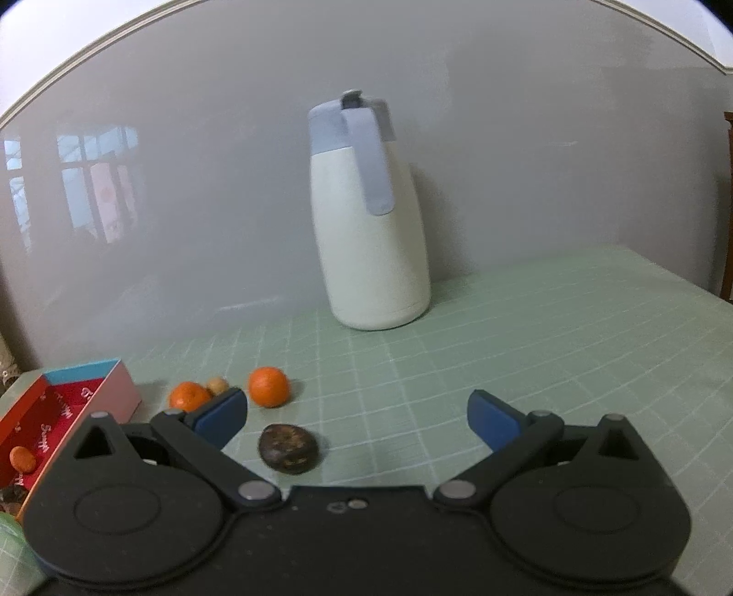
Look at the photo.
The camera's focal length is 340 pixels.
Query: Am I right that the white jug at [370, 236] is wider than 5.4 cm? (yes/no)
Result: Yes.
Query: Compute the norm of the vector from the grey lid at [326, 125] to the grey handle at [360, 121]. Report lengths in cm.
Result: I'd say 5.5 cm.
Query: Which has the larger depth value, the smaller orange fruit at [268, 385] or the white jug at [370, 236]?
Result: The white jug lies farther out.
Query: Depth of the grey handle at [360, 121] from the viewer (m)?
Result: The grey handle at [360, 121] sits about 0.276 m away.
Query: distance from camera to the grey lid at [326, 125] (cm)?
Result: Maybe 31.5 cm.
